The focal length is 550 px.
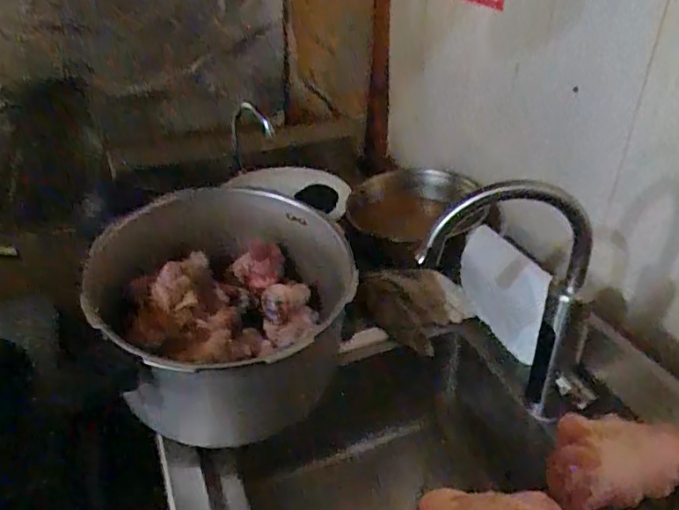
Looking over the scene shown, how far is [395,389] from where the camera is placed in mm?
972

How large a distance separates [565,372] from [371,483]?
427 mm

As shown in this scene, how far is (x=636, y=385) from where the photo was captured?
70.2 centimetres

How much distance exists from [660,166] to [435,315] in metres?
0.409

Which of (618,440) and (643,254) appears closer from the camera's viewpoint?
(618,440)

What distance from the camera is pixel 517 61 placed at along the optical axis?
3.059 ft

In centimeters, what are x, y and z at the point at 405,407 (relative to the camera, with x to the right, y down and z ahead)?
(11.6, 27.1, 97.9)

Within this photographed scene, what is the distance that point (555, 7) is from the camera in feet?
2.694

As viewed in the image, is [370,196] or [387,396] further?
[370,196]

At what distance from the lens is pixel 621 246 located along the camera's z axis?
80.8 centimetres

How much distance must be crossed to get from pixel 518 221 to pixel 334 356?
45.4 centimetres

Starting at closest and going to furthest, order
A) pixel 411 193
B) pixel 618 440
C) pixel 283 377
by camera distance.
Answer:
pixel 618 440, pixel 283 377, pixel 411 193

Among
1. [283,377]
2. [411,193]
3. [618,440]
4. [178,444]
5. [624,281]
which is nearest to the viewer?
[618,440]

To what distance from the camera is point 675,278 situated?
2.413 feet

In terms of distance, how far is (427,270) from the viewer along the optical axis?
98.6cm

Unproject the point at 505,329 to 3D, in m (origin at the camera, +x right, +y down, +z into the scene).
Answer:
(0.267, 0.120, 0.889)

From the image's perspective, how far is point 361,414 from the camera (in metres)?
0.986

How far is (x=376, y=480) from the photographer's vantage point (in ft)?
3.195

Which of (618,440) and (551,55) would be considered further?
(551,55)

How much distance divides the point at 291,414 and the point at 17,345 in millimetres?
408

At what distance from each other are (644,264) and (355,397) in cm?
50.9

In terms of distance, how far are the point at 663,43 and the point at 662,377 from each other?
0.414 metres

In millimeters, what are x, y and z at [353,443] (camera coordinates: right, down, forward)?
(24, 338, 986)
